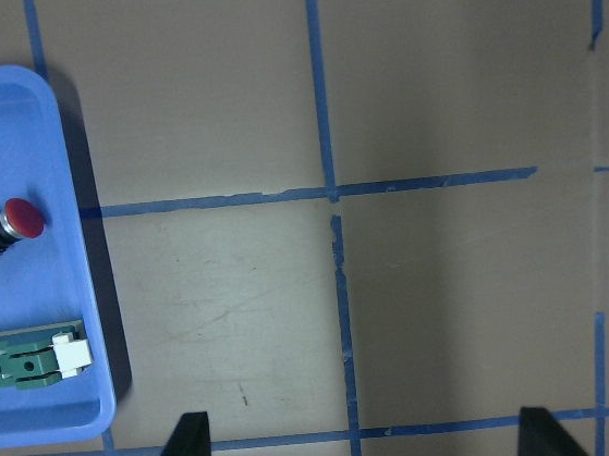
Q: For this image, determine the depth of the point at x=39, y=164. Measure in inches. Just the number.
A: 18.0
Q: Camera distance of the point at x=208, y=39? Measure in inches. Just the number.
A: 17.3
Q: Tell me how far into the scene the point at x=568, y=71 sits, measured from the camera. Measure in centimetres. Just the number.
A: 43.5
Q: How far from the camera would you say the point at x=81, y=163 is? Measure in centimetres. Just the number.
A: 45.7
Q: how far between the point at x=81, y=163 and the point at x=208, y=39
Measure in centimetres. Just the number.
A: 15.7
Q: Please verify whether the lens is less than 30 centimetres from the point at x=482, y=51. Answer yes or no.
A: no
